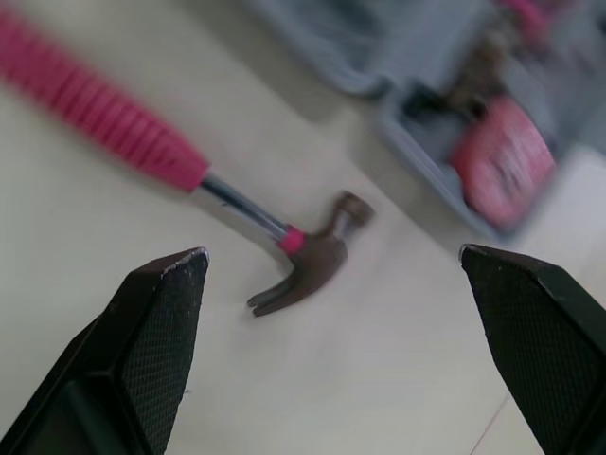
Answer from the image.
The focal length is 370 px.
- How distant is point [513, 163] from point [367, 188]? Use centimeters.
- 7.7 cm.
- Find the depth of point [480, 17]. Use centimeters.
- 16.7 cm.
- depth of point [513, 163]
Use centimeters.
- 18.6 cm.
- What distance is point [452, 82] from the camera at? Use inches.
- 6.7 in.
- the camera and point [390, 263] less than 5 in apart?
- No.
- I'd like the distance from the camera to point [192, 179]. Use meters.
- 0.146 m.
